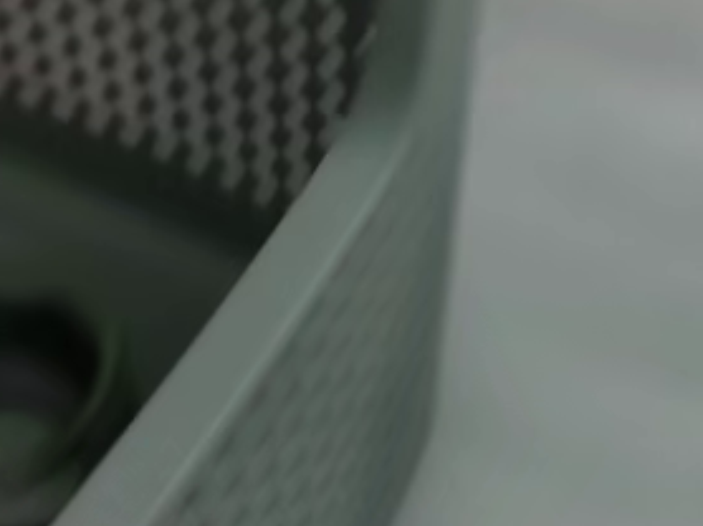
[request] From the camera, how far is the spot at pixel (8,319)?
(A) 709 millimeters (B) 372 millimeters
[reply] (B) 372 millimeters
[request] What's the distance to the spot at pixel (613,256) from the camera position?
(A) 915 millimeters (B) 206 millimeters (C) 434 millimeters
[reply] (C) 434 millimeters
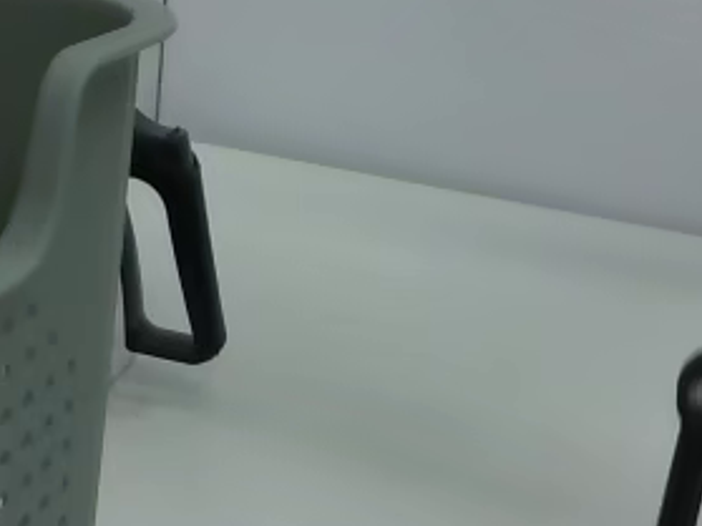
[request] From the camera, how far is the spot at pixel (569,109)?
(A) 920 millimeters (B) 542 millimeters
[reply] (A) 920 millimeters
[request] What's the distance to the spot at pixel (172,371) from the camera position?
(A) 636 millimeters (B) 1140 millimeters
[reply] (A) 636 millimeters
